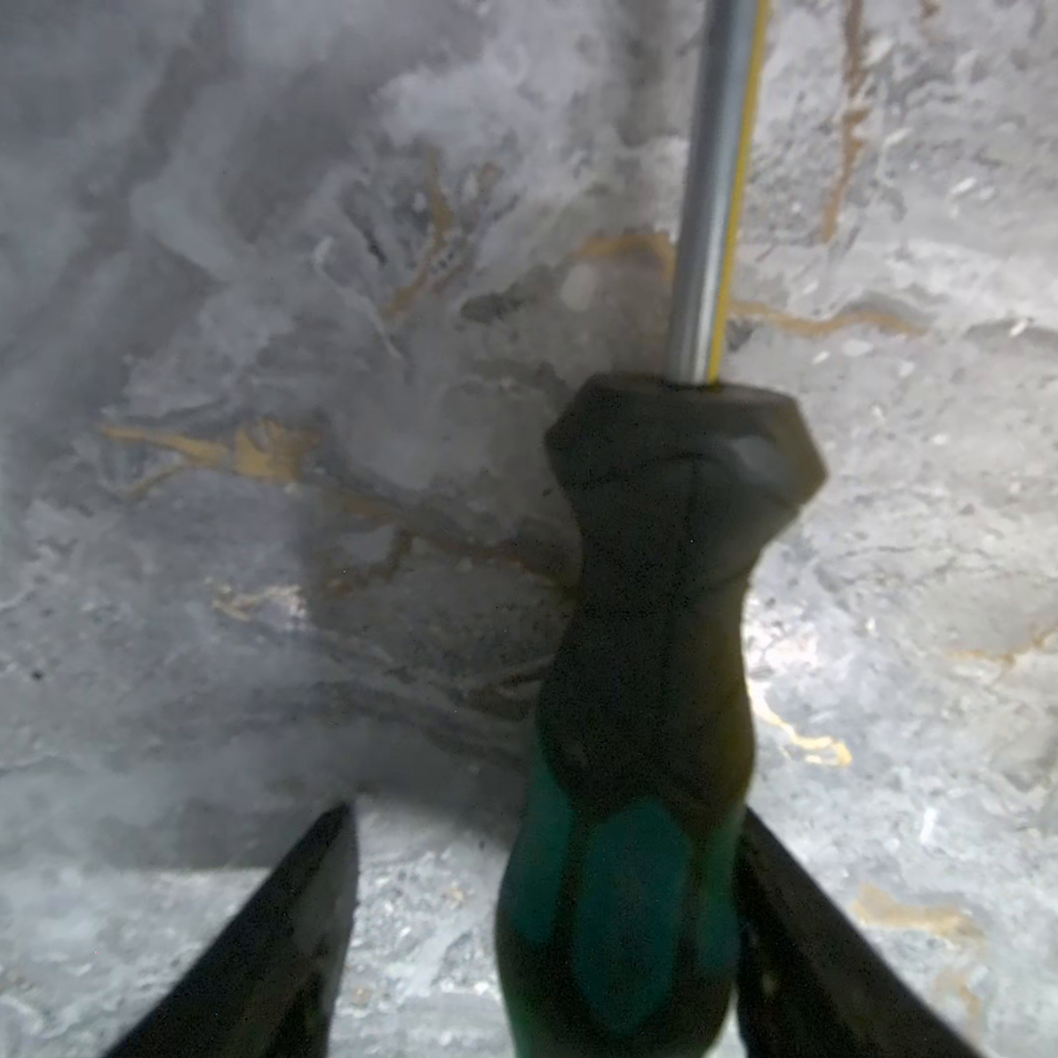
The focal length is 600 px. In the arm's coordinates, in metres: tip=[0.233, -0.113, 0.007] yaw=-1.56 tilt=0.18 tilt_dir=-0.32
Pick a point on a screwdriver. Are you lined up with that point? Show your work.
Screwdriver: pixel (609, 930)
Going straight down, the gripper lands at: (538, 854)
Gap right in the image ~ 0.007 m
Gap up in the image ~ 0.013 m, after correcting for the viewing angle (in raw pixels, the point is below the landing spot)
Image right, in the arm's axes = (cos(yaw), sin(yaw)) = (cos(-1.56), sin(-1.56)) = (0.011, -1.000)
Image up, in the arm's axes = (-sin(yaw), cos(yaw)) = (1.000, 0.011)
Move = gap right * image right + gap up * image up = 0.007 * (0.011, -1.000) + 0.013 * (1.000, 0.011) = (0.013, -0.007) m
Target = tip + move = (0.233, -0.113) + (0.013, -0.007) = (0.246, -0.120) m
Distance to move = sqrt(0.013**2 + (-0.007)**2) = 0.015 m
Lined up (within 0.02 m)? 0.015 < 0.02, so yes
